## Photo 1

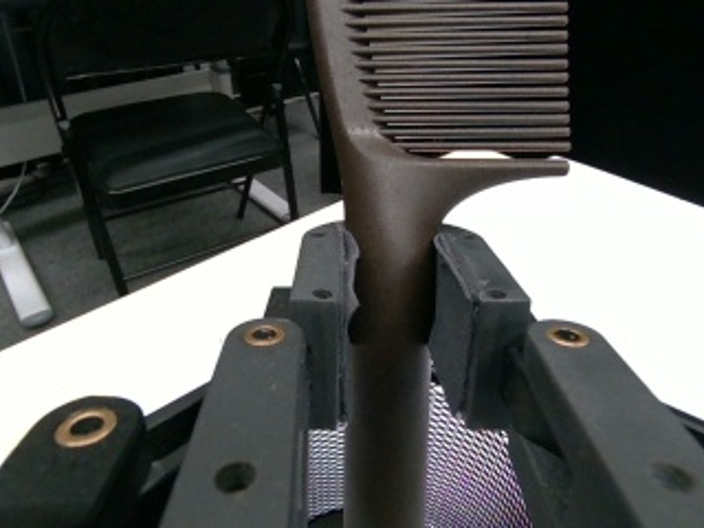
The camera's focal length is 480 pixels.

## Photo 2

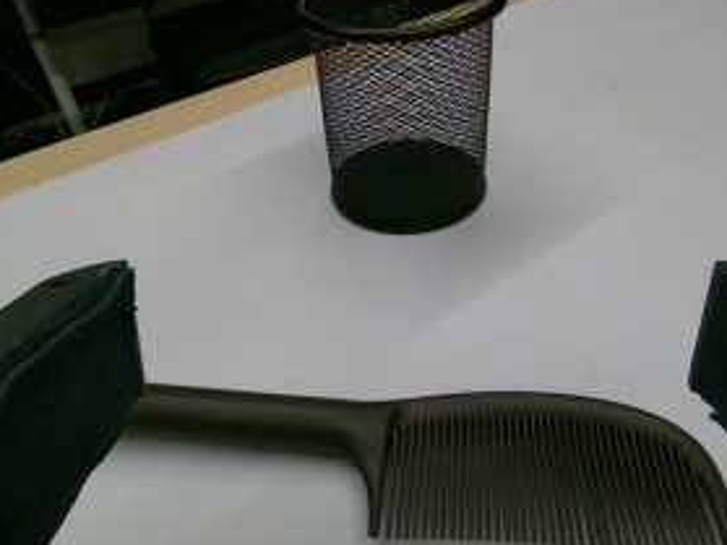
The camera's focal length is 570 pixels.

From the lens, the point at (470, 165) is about 268 mm away.
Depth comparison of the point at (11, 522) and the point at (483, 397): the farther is the point at (483, 397).
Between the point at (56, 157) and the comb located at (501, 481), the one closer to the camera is the comb located at (501, 481).
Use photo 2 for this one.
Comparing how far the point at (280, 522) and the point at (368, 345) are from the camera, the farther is the point at (368, 345).
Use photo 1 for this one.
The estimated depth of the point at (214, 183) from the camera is 999 mm.
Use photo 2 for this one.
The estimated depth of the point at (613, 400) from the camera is 198 mm.
